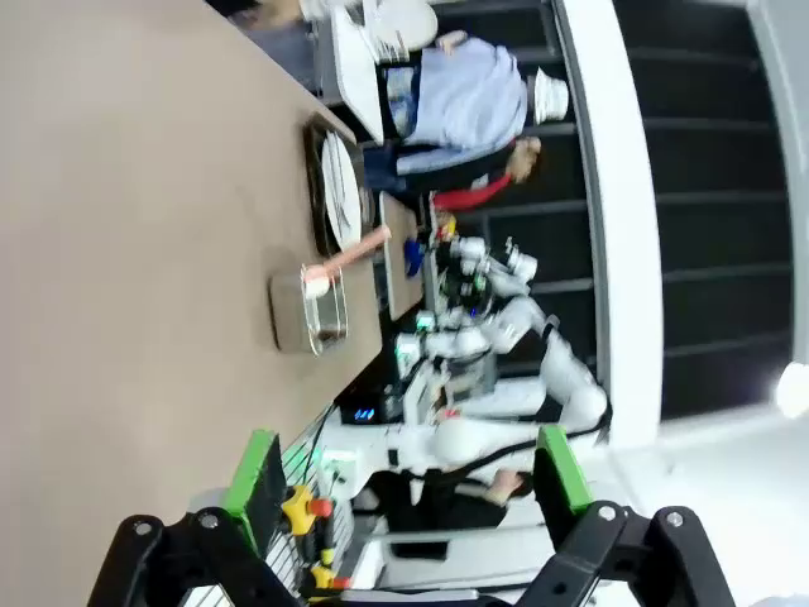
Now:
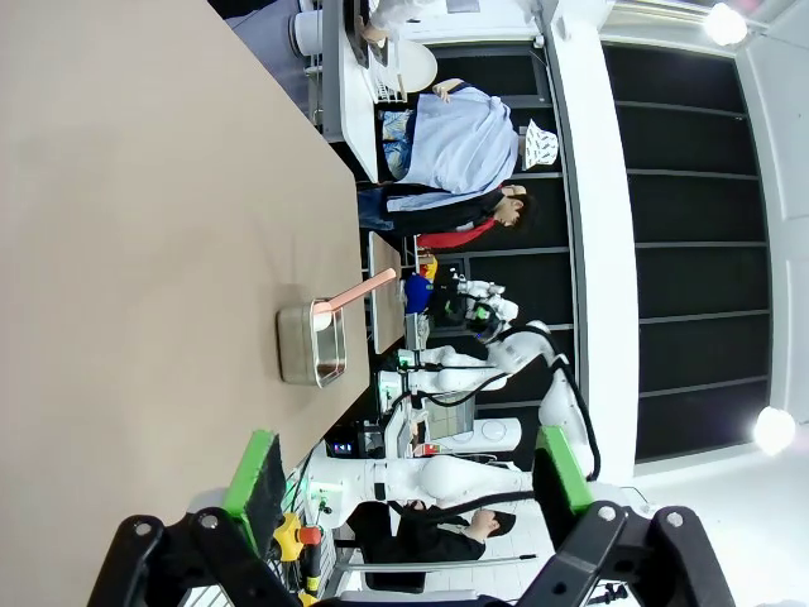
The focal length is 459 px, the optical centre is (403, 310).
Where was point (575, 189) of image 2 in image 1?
[591, 142]
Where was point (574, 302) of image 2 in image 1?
[594, 258]
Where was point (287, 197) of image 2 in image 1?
[276, 162]
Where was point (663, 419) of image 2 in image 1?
[687, 377]
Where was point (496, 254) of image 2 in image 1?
[514, 211]
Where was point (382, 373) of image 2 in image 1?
[399, 338]
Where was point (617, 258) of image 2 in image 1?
[636, 212]
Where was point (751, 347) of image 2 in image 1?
[774, 301]
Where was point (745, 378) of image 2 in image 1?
[768, 334]
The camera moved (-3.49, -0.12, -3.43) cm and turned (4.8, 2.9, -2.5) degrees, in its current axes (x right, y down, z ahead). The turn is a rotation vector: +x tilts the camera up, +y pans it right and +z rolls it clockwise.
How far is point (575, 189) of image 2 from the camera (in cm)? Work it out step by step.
In image 1: (591, 142)
Lens distortion: too large to triangulate
Depth by eye: about 440.6 cm
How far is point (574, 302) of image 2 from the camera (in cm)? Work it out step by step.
In image 1: (594, 258)
Lens distortion: too large to triangulate
Depth by eye: about 474.7 cm
